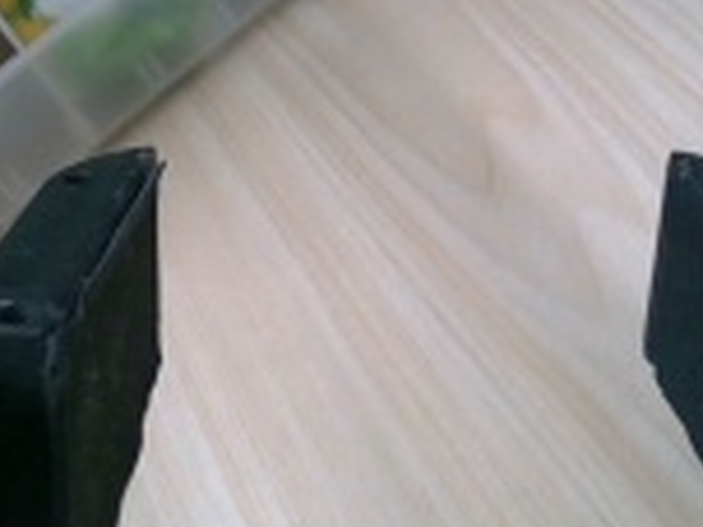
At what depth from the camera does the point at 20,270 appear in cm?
7.7

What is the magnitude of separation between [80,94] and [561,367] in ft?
0.474

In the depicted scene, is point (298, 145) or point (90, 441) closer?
point (90, 441)

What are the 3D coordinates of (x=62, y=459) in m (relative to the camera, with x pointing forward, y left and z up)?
(0.072, 0.020, -0.014)

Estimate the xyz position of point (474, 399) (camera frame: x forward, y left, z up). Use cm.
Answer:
(22.4, -2.6, -2.9)

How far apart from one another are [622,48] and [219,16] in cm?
11.2

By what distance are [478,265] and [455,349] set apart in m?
0.021

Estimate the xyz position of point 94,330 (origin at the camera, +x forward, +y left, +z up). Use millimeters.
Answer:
(78, 20, -5)

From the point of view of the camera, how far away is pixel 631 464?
0.681 feet

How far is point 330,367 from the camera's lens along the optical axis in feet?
0.782

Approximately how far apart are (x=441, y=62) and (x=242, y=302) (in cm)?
8.5

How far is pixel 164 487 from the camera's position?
0.237 metres

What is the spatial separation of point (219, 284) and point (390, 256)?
0.046 metres

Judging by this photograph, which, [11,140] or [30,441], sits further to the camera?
[11,140]

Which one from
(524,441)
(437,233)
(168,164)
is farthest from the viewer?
(168,164)

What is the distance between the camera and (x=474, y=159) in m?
0.254

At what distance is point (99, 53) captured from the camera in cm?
26.2

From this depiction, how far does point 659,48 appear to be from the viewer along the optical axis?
0.830 feet

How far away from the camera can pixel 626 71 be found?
252 millimetres

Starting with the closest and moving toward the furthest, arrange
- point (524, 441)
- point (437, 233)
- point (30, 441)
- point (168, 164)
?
point (30, 441) < point (524, 441) < point (437, 233) < point (168, 164)

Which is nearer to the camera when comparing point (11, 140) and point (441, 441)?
point (441, 441)

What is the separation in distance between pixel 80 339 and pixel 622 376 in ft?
0.531

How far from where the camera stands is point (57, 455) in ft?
0.236
